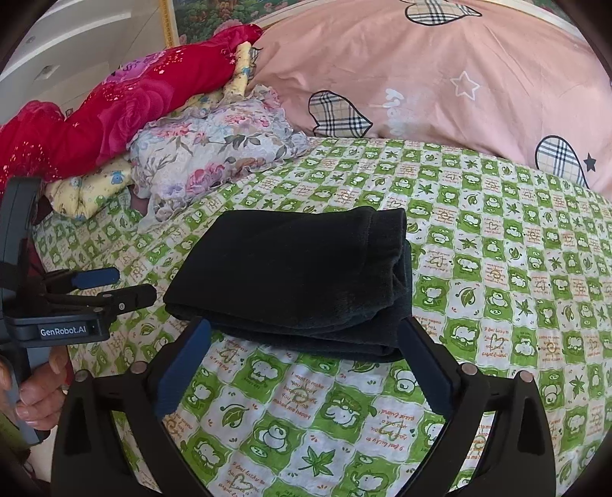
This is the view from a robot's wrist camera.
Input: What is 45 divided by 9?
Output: It is 5
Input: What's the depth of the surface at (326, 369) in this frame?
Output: 182 mm.
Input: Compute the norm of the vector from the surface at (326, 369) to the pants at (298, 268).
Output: 90 mm.
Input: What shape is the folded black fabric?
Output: It is roughly rectangular.
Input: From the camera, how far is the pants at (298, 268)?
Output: 197 mm.
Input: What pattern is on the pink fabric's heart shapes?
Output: Plaid
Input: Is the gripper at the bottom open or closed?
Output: Open
